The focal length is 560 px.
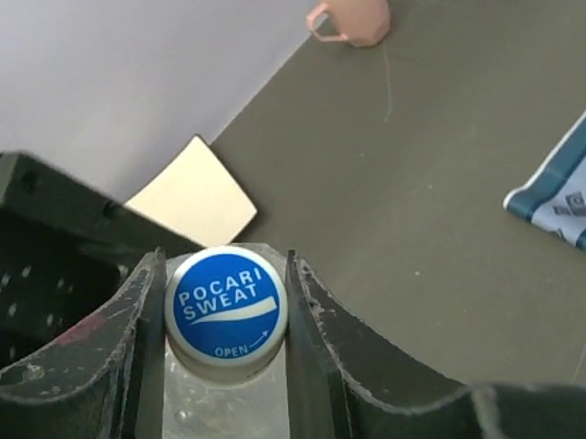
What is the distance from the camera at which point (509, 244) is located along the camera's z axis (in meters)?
0.568

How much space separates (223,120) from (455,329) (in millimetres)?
505

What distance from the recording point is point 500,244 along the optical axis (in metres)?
0.572

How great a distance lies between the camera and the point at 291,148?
0.772 m

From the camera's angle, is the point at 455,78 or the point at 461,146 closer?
the point at 461,146

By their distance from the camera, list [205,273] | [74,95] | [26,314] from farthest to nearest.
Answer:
[74,95] > [26,314] > [205,273]

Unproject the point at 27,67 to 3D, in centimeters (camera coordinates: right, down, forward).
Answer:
(-34.7, -20.0, 68.7)

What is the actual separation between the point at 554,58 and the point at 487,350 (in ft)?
1.161

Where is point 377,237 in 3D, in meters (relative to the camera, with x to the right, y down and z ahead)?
(0.095, 0.020, 0.640)

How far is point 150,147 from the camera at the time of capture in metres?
0.861

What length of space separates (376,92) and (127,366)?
28.22 inches

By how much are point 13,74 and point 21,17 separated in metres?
0.073

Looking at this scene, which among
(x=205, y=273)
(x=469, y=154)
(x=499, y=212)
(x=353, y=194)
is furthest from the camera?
(x=353, y=194)

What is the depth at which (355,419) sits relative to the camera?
0.110ft

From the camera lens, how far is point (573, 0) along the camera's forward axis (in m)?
0.683

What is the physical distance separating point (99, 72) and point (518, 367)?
628 millimetres

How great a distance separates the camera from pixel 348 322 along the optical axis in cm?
9.9

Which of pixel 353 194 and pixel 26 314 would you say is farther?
pixel 353 194

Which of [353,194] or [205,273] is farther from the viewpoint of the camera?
[353,194]

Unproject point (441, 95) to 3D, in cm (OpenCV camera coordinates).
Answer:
(18.4, -15.6, 70.1)

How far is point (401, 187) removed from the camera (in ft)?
2.166

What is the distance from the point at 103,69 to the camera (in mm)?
755

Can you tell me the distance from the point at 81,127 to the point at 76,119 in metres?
0.015
